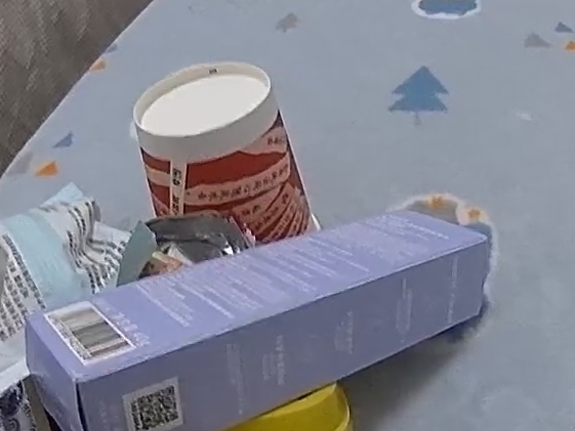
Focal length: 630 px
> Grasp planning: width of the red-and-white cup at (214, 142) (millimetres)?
55 mm
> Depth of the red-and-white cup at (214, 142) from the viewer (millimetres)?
210 mm
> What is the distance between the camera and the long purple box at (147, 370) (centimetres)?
14 cm
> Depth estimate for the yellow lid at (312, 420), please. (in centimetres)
18 cm
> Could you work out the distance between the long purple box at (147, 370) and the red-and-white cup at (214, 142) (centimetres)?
10 cm
